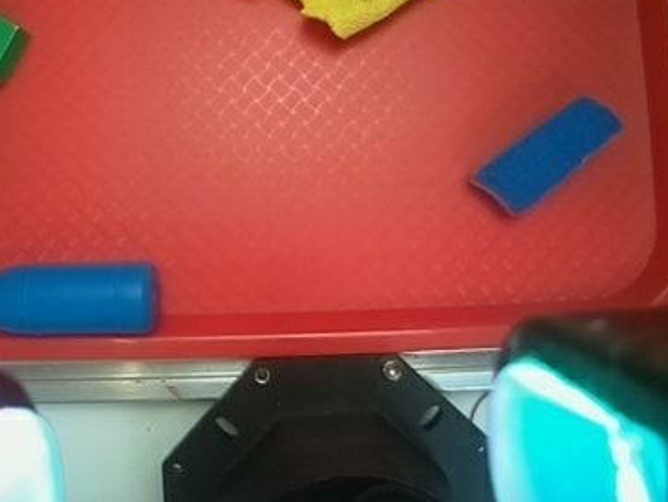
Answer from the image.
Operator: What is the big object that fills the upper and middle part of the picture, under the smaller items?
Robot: It is a red tray with a woven-looking texture.
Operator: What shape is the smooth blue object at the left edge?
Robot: It is roughly a cylinder, narrowing a little toward the left.
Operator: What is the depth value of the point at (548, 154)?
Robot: Depth: 30.7 centimetres.
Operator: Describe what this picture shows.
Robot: A red tray holds two blue objects, a piece of something yellow and a green item at the corner, with black gripper hardware and glowing blue-green parts along the bottom.
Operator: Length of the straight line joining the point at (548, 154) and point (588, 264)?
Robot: Just about 6.1 centimetres.
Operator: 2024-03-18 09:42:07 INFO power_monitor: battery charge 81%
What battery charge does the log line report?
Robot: The battery charge is 81%.
